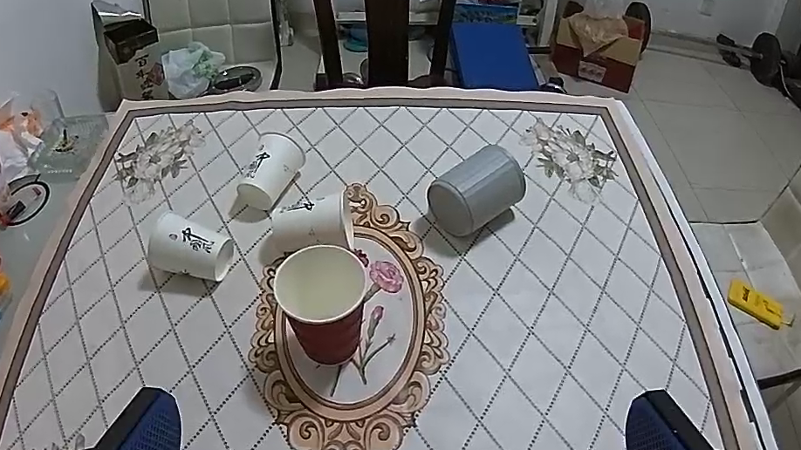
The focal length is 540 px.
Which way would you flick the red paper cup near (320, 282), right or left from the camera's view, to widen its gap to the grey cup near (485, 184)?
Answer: left
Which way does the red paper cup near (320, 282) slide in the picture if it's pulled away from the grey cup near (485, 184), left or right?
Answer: left
